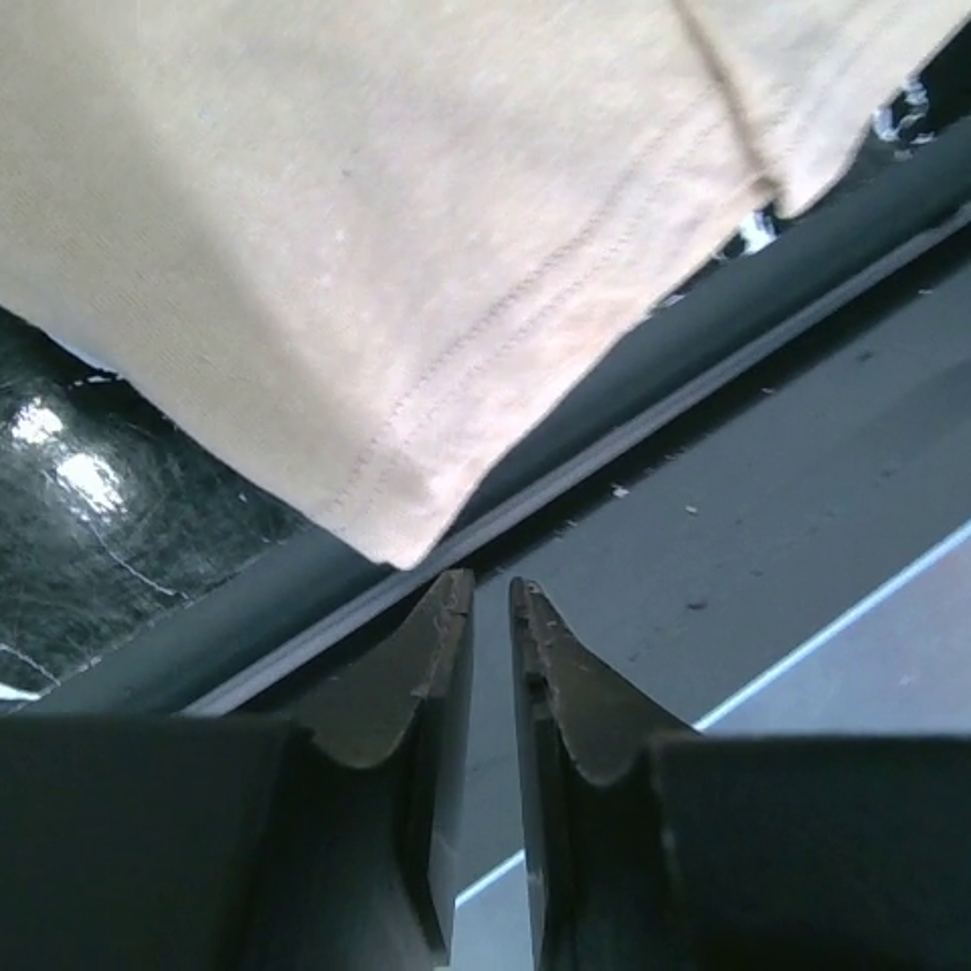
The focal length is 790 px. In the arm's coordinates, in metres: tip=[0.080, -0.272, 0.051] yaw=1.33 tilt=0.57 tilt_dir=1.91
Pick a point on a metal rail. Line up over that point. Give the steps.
Metal rail: pixel (700, 387)
Spot straight below the gripper: (426, 515)
Gap right in the image: about 0.086 m
Gap up in the image: about 0.008 m
Image right, in the arm's axes = (cos(yaw), sin(yaw)) = (cos(1.33), sin(1.33)) = (0.238, 0.971)
Image up, in the arm's axes = (-sin(yaw), cos(yaw)) = (-0.971, 0.238)
Move = gap right * image right + gap up * image up = 0.086 * (0.238, 0.971) + 0.008 * (-0.971, 0.238) = (0.013, 0.085) m
Target = tip + move = (0.080, -0.272) + (0.013, 0.085) = (0.093, -0.187) m
Distance to move = sqrt(0.013^2 + 0.085^2) = 0.086 m
Lined up already (within 0.02 m)? 0.086 >= 0.02, so no
